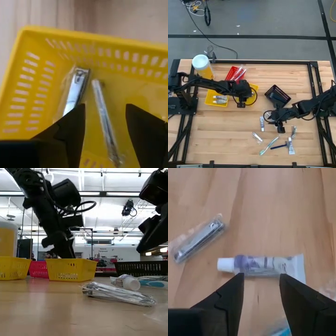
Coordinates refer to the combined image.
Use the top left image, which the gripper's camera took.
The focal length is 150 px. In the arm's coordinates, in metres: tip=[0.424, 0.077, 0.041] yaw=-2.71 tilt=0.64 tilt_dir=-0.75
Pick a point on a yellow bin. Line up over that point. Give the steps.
Yellow bin: pixel (16, 86)
Going straight down, the gripper lands at: (115, 114)
Gap right in the image ≈ -0.077 m
Gap up in the image ≈ 0.022 m
Image right, in the arm's axes = (cos(yaw), sin(yaw)) = (cos(-2.71), sin(-2.71)) = (-0.908, -0.418)
Image up, in the arm's axes = (-sin(yaw), cos(yaw)) = (0.418, -0.908)
Move = gap right × image right + gap up × image up = -0.077 × (-0.908, -0.418) + 0.022 × (0.418, -0.908) = (0.079, 0.012) m
Goal = tip + move = (0.424, 0.077) + (0.079, 0.012) = (0.503, 0.089) m
Length of the move = √(0.079² + 0.012²) = 0.080 m
Lined up already (within 0.02 m)? 0.080 ≥ 0.02, so no
